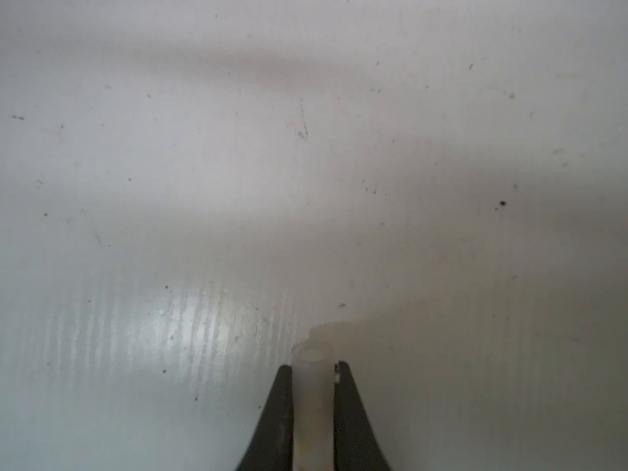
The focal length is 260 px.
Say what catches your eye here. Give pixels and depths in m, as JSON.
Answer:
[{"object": "pale translucent cap", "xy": [313, 391], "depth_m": 0.097}]

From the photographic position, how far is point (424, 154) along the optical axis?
102 millimetres

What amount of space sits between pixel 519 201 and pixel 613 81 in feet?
0.184

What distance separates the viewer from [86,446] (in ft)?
0.343

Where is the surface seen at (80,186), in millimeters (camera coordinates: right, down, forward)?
(-94, -19, 105)

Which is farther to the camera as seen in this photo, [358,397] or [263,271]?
[263,271]

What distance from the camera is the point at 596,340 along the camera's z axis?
0.326 ft

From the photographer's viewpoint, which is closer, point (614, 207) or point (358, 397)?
point (358, 397)

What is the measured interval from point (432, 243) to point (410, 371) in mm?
47

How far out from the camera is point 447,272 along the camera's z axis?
0.334 feet

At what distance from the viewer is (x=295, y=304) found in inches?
4.07

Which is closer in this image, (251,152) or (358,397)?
(358,397)

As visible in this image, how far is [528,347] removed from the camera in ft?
0.330

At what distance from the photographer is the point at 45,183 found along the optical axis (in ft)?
0.346

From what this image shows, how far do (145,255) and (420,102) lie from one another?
0.122 meters

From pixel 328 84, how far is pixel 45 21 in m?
0.120

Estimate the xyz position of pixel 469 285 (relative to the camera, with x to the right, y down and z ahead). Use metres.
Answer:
(0.059, 0.018, 0.102)

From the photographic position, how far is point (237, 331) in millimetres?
104
